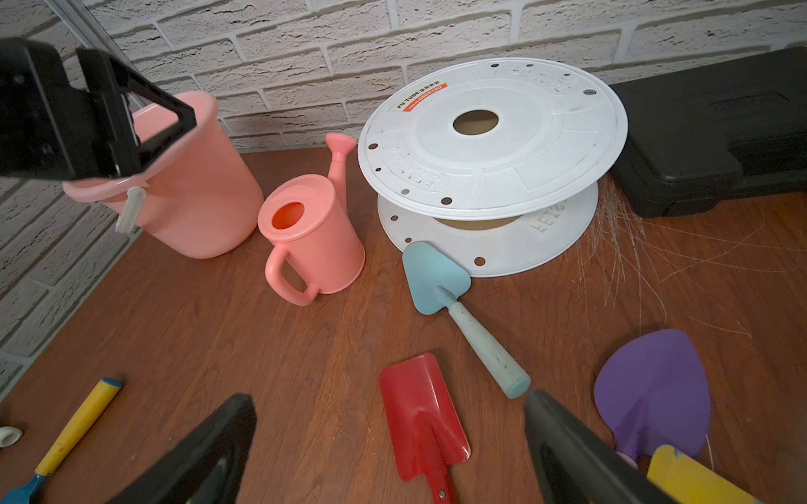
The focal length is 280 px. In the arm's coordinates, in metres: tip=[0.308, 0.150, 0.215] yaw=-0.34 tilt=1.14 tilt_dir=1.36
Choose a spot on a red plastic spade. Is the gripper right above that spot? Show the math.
Red plastic spade: pixel (421, 418)
Where the gripper would land: (451, 456)
Gap right in the image ≈ -0.025 m
Gap up in the image ≈ 0.027 m
Image right, in the arm's axes = (cos(yaw), sin(yaw)) = (cos(-0.34), sin(-0.34)) = (0.943, -0.333)
Image up, in the arm's axes = (-sin(yaw), cos(yaw)) = (0.333, 0.943)
Move = gap right × image right + gap up × image up = -0.025 × (0.943, -0.333) + 0.027 × (0.333, 0.943) = (-0.015, 0.034) m
Target = tip + move = (0.308, 0.150) + (-0.015, 0.034) = (0.293, 0.184) m
Distance to move = √((-0.015)² + 0.034²) = 0.037 m
Lined up (within 0.02 m)? 0.037 ≥ 0.02, so no
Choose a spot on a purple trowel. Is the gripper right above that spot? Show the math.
Purple trowel: pixel (655, 384)
Where the gripper would land: (451, 456)
Gap right in the image ≈ 0.178 m
Gap up in the image ≈ 0.047 m
Image right, in the arm's axes = (cos(yaw), sin(yaw)) = (cos(-0.34), sin(-0.34)) = (0.943, -0.333)
Image up, in the arm's axes = (-sin(yaw), cos(yaw)) = (0.333, 0.943)
Move = gap right × image right + gap up × image up = 0.178 × (0.943, -0.333) + 0.047 × (0.333, 0.943) = (0.184, -0.015) m
Target = tip + move = (0.308, 0.150) + (0.184, -0.015) = (0.492, 0.135) m
Distance to move = √(0.184² + (-0.015)²) = 0.185 m
Lined up (within 0.02 m)? 0.185 ≥ 0.02, so no
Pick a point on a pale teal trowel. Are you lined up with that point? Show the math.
Pale teal trowel: pixel (435, 279)
Where the gripper would land: (451, 456)
Gap right in the image ≈ 0.001 m
Gap up in the image ≈ 0.165 m
Image right, in the arm's axes = (cos(yaw), sin(yaw)) = (cos(-0.34), sin(-0.34)) = (0.943, -0.333)
Image up, in the arm's axes = (-sin(yaw), cos(yaw)) = (0.333, 0.943)
Move = gap right × image right + gap up × image up = 0.001 × (0.943, -0.333) + 0.165 × (0.333, 0.943) = (0.056, 0.155) m
Target = tip + move = (0.308, 0.150) + (0.056, 0.155) = (0.364, 0.305) m
Distance to move = √(0.056² + 0.155²) = 0.165 m
Lined up (within 0.02 m)? 0.165 ≥ 0.02, so no
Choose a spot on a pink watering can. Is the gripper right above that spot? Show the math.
Pink watering can: pixel (314, 236)
Where the gripper would land: (451, 456)
Gap right in the image ≈ -0.117 m
Gap up in the image ≈ 0.178 m
Image right, in the arm's axes = (cos(yaw), sin(yaw)) = (cos(-0.34), sin(-0.34)) = (0.943, -0.333)
Image up, in the arm's axes = (-sin(yaw), cos(yaw)) = (0.333, 0.943)
Move = gap right × image right + gap up × image up = -0.117 × (0.943, -0.333) + 0.178 × (0.333, 0.943) = (-0.051, 0.207) m
Target = tip + move = (0.308, 0.150) + (-0.051, 0.207) = (0.257, 0.357) m
Distance to move = √((-0.051)² + 0.207²) = 0.213 m
Lined up (within 0.02 m)? 0.213 ≥ 0.02, so no
